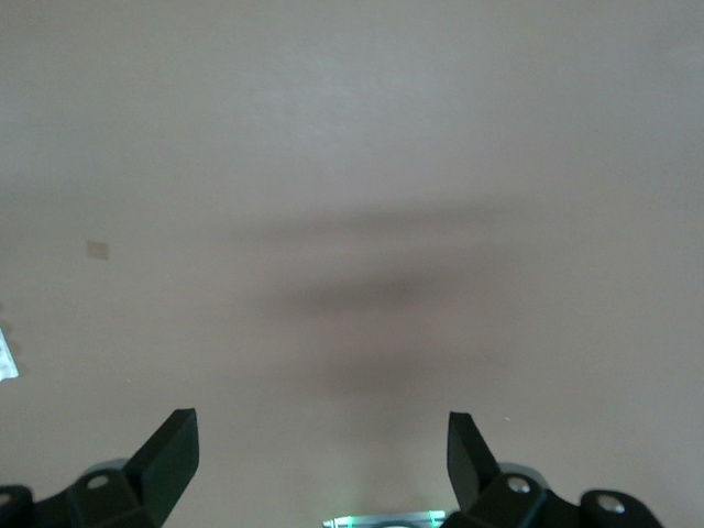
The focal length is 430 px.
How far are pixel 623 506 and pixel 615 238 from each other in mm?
554

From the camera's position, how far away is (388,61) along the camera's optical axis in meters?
0.502

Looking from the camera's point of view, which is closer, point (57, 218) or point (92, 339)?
point (57, 218)

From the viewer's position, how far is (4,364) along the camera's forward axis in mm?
602

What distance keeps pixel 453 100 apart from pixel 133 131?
395 mm

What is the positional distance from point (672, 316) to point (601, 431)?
0.200m

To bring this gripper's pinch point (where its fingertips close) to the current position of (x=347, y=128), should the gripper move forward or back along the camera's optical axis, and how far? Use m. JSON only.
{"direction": "forward", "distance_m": 0.359}

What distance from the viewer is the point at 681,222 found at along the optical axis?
21.82 inches

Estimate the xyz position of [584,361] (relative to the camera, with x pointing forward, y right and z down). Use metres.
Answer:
(0.606, 0.330, 0.137)

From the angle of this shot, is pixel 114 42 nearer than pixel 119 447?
Yes

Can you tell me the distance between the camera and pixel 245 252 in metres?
0.563

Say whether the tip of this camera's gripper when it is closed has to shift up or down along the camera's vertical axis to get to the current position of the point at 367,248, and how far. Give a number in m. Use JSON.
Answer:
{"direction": "up", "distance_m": 0.083}

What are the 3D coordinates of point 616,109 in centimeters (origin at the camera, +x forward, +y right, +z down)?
(51.7, 32.1, -19.2)

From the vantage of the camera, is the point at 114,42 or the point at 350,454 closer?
the point at 114,42

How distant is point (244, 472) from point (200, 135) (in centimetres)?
49.8

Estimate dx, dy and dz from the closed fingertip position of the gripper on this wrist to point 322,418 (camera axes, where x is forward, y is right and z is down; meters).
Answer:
(0.465, -0.037, 0.167)

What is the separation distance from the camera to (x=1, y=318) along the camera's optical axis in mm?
586

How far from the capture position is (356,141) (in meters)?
0.526

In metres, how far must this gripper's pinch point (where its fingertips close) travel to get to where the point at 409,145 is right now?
0.427

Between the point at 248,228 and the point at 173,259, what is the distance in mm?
111

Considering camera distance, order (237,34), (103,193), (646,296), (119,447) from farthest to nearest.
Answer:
1. (119,447)
2. (646,296)
3. (103,193)
4. (237,34)

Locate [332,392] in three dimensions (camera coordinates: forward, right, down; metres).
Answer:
(0.618, -0.032, 0.184)

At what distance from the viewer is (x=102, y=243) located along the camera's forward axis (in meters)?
0.560

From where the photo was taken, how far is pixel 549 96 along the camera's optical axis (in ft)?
1.683

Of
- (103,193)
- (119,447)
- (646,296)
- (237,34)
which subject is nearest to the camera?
(237,34)

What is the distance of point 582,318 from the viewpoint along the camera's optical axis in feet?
1.932

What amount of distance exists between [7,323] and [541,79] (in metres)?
0.778
